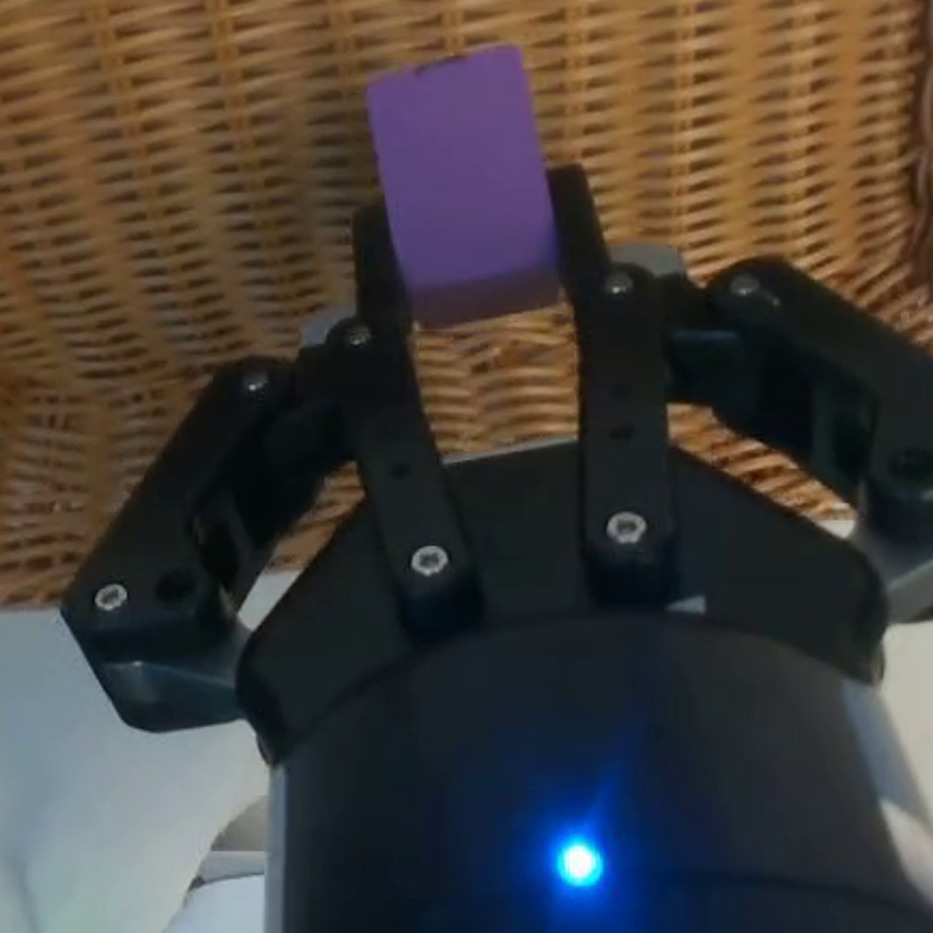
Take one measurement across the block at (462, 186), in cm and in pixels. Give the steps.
True size ≈ 2.5 cm
Endpoints: (385, 202), (544, 171)
Size in the image = √((544 - 385)² + (202 - 171)²) = 162 px
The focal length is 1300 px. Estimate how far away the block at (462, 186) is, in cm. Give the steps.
Depth = focal length · true size / size in the image = 1300 · 2.5 / 162 = 20.1 cm
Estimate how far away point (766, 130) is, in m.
0.305
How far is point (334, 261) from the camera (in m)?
0.328
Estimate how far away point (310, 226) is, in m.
0.322
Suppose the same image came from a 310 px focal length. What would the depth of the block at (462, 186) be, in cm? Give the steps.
Depth = focal length · true size / size in the image = 310 · 2.5 / 162 = 4.8 cm
